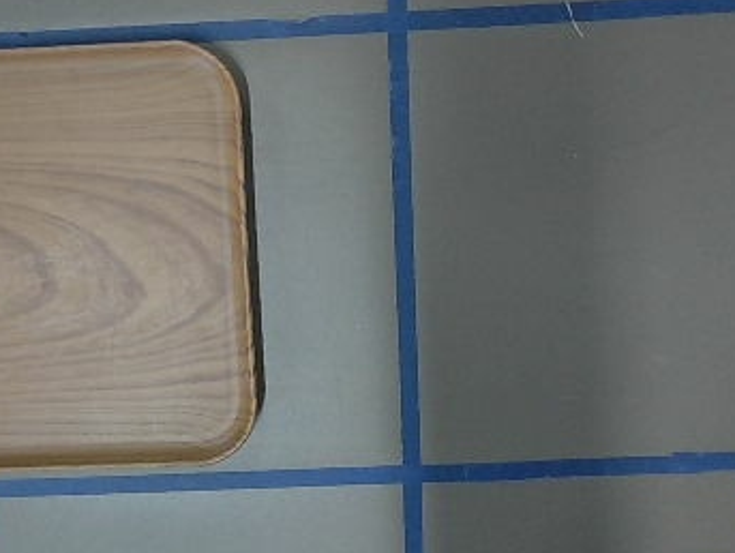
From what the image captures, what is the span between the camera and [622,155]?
0.52m

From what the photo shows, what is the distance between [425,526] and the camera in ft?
1.82

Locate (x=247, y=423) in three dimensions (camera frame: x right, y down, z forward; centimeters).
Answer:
(-6.4, 7.8, 53.1)

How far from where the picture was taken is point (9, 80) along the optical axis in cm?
49.9

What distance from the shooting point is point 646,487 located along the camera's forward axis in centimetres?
55.3

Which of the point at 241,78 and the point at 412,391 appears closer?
the point at 241,78

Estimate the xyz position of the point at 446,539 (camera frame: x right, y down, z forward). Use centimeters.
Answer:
(4.3, 14.3, 55.5)

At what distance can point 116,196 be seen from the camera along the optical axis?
20.15 inches

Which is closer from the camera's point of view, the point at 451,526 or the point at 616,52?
the point at 616,52

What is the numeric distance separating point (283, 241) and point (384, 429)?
4.57 inches

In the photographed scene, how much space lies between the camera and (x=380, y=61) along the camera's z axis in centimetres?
50.7

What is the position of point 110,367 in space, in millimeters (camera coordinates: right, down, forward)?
(-138, 49, 528)

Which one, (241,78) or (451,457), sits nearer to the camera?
(241,78)

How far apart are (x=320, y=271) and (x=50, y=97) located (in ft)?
0.55

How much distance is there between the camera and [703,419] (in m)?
0.55

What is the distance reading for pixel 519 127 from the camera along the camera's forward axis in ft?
1.69

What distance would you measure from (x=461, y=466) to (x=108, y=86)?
27.6 cm

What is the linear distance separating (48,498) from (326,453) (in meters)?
0.16

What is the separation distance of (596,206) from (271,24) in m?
0.19

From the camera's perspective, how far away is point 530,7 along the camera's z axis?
505mm

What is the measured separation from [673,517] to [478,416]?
0.12 m
